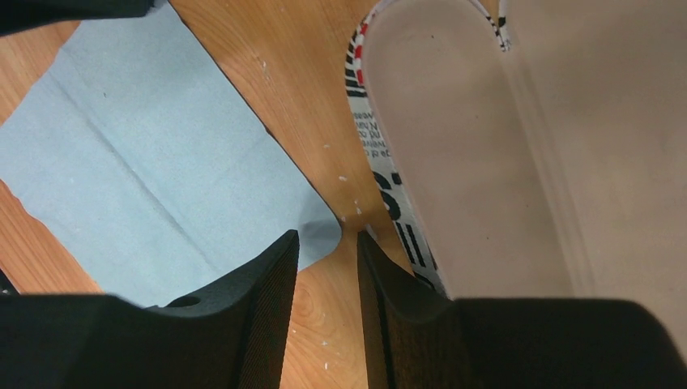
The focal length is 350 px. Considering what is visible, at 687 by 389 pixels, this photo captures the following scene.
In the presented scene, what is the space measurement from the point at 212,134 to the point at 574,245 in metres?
0.155

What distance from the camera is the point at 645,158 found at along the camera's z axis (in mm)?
122

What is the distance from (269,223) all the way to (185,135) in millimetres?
53

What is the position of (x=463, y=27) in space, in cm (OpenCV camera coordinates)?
(4.3, -5.7, 12.0)

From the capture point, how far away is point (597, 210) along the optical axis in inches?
5.14

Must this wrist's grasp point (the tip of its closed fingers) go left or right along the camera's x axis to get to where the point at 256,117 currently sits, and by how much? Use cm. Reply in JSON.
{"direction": "left", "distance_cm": 2.9}

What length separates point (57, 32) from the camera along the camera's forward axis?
0.486 ft

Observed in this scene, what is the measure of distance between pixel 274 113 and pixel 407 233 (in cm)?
7.8

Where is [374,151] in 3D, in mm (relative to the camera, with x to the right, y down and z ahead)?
(9, -11, 90)

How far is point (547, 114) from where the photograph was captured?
0.406 ft

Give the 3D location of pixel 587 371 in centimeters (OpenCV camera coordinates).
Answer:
(2.1, 1.5, 2.9)

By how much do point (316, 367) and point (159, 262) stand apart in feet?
0.318

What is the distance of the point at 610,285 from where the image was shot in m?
0.138

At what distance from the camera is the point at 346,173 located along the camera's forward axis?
0.144m

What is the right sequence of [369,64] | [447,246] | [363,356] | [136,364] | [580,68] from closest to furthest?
[136,364] → [369,64] → [580,68] → [447,246] → [363,356]

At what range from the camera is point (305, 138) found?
0.143m

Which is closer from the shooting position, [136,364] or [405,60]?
[136,364]

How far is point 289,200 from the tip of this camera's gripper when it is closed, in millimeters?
23

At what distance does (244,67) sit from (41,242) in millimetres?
154

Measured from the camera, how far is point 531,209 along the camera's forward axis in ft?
0.443

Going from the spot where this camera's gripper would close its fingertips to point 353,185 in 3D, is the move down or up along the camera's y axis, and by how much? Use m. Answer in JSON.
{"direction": "up", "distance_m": 0.022}

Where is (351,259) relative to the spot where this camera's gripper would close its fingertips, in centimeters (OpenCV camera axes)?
(1.1, 1.1, 0.7)

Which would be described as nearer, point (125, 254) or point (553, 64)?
point (553, 64)

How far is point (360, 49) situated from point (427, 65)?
0.051 metres

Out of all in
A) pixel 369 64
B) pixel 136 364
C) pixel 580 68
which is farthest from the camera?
pixel 580 68

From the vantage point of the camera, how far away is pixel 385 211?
0.480 ft

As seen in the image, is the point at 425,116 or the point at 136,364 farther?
the point at 425,116
